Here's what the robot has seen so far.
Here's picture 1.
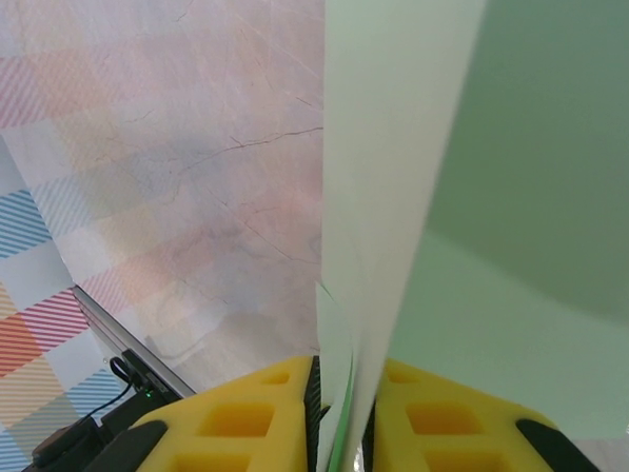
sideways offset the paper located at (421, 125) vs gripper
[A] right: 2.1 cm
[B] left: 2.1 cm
A
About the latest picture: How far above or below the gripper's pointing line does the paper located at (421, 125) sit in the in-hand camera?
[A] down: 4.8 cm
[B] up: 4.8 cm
B
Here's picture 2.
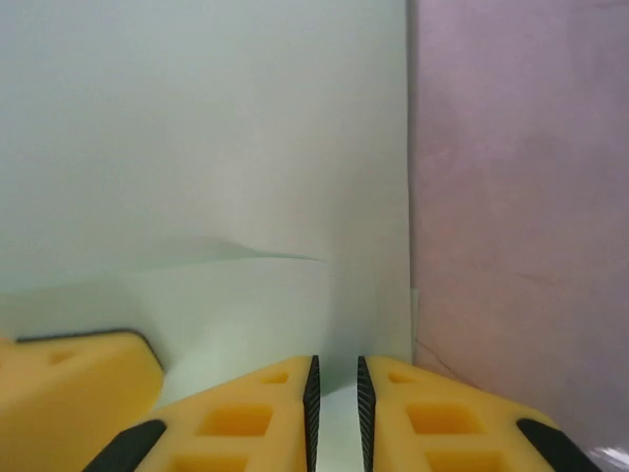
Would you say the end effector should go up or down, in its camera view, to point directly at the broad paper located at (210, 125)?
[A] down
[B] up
B
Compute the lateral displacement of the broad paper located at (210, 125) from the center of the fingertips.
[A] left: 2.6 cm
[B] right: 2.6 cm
A
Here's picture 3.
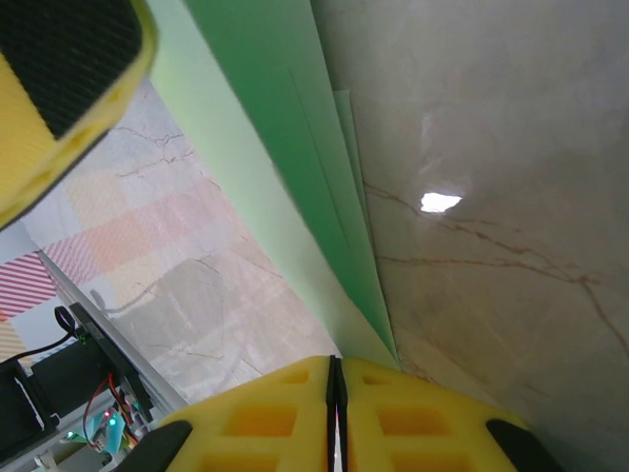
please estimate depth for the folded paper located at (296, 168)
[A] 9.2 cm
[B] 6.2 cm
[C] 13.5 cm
B
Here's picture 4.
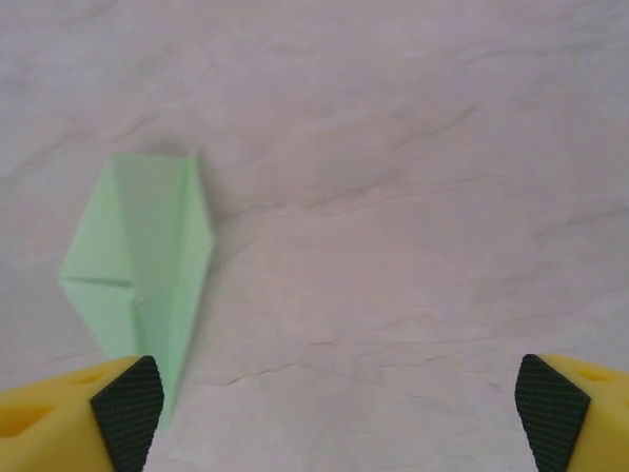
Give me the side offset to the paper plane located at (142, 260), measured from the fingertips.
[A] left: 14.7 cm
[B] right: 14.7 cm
A
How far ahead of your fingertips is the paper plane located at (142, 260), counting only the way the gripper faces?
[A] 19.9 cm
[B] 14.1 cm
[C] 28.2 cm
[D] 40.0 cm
A
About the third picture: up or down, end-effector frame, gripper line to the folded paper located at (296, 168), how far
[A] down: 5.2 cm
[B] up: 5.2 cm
B
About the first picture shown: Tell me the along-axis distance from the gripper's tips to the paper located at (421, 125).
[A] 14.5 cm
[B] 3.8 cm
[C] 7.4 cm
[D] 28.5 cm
B
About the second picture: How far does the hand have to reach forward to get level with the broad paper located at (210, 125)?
1.4 cm.
